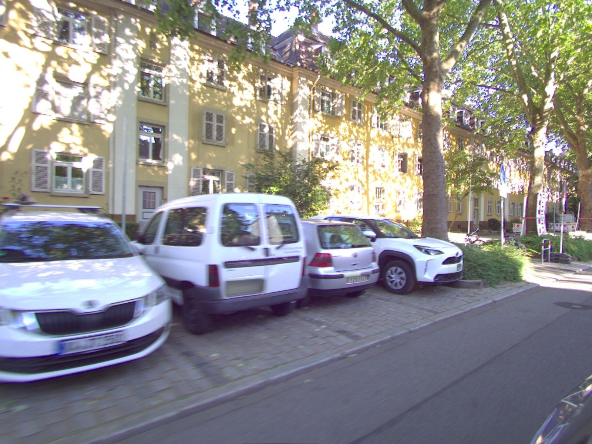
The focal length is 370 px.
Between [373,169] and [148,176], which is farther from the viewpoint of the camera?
[373,169]

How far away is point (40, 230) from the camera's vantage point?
14.7 feet

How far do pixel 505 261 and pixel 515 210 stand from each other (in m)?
45.2

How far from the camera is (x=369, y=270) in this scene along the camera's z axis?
627 cm

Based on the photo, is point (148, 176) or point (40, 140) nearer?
point (40, 140)

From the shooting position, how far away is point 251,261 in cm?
467

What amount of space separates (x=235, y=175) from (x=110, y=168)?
645cm

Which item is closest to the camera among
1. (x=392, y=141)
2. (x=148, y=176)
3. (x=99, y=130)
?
(x=99, y=130)

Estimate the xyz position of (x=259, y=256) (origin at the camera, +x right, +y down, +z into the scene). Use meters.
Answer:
(-0.48, 0.44, 4.77)

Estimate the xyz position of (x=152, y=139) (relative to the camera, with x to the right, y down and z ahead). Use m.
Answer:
(-7.75, -4.27, 19.44)

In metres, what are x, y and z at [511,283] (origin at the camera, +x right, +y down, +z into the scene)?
(5.10, 1.39, 8.97)

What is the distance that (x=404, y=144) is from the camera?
30.3 m

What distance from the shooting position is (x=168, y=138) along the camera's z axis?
17195mm

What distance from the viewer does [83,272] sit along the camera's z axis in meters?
3.44

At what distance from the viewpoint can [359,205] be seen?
87.3 feet

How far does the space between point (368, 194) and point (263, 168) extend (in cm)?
952

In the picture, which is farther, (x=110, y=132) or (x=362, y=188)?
(x=362, y=188)

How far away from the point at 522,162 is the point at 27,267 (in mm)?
56137

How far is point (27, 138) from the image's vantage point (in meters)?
13.6

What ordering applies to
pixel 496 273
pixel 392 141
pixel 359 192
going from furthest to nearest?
pixel 392 141 > pixel 359 192 > pixel 496 273

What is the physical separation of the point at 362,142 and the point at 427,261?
20575 millimetres

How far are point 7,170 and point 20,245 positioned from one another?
37.2 ft

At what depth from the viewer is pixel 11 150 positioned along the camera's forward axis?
13218mm
